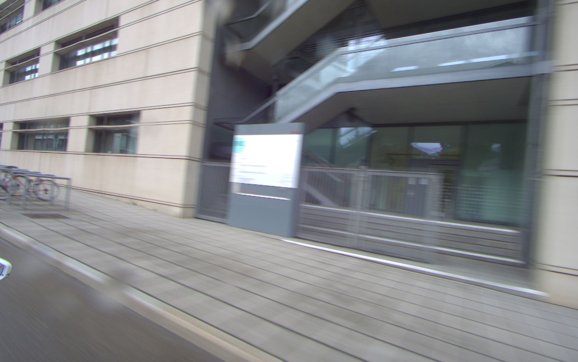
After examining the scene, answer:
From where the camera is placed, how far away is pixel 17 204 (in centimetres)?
843

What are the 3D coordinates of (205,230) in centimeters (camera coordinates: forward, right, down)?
(829, -236, 110)

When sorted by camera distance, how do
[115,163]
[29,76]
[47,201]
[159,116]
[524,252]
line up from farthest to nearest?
[29,76] > [115,163] > [159,116] > [47,201] > [524,252]

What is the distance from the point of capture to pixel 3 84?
20626 millimetres

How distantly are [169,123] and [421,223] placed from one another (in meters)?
9.36

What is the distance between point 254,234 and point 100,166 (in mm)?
8987

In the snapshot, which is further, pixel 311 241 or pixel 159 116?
pixel 159 116

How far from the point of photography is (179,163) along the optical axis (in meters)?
10.4

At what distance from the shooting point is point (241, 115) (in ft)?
50.2

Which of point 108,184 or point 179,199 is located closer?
point 179,199

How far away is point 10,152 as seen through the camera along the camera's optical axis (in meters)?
18.9

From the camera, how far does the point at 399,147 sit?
46.7ft

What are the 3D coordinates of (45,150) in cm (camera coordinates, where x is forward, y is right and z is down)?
(1670, -1374, -211)

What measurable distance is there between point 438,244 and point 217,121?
33.9 ft

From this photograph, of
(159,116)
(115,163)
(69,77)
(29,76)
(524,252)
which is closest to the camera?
(524,252)

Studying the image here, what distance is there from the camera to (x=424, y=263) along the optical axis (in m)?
6.70

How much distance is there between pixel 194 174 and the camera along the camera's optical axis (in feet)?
34.7

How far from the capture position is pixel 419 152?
14.9m

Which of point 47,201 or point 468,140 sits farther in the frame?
point 468,140

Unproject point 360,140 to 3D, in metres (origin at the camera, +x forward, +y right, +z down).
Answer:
(14.32, 3.36, -2.24)

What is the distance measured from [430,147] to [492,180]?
2.88m

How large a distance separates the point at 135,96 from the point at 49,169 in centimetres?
799

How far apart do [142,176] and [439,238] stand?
10672mm
